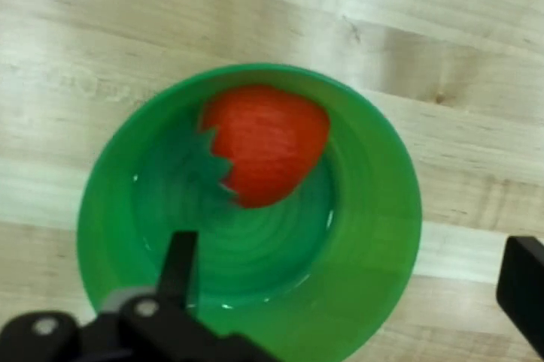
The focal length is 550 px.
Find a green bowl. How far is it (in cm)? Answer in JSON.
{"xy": [306, 258], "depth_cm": 24.0}
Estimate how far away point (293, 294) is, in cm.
23.6
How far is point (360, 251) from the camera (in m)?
0.23
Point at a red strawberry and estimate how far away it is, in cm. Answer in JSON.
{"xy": [269, 123], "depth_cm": 20.0}
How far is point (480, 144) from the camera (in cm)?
24.8
